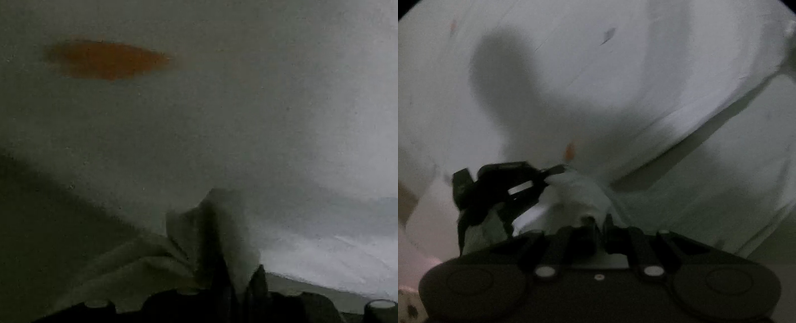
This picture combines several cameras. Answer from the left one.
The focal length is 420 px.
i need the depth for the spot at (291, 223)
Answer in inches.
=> Approx. 14 inches.
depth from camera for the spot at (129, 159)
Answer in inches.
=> Approx. 12 inches.
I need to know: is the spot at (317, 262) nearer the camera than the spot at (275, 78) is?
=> No.
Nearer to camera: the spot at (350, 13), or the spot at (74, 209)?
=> The spot at (350, 13).
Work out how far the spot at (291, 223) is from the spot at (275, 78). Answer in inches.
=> Approx. 6 inches.
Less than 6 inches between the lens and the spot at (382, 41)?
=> No.
